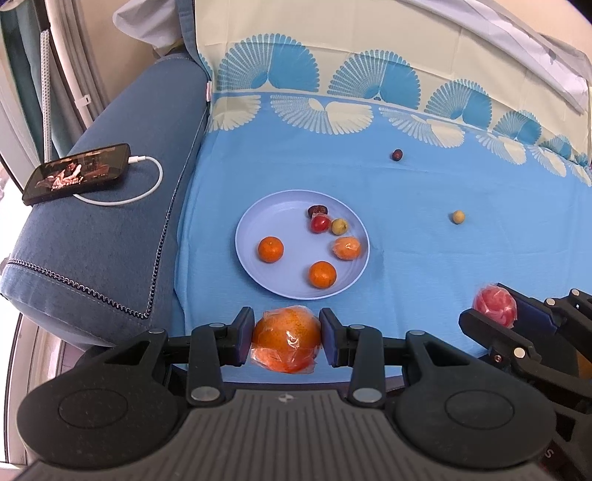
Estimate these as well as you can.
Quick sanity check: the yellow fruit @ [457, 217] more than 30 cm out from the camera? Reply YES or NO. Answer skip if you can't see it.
YES

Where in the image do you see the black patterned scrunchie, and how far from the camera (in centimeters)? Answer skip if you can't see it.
skip

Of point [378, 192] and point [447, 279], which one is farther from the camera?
point [378, 192]

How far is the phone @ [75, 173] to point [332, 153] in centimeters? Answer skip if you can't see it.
48.0

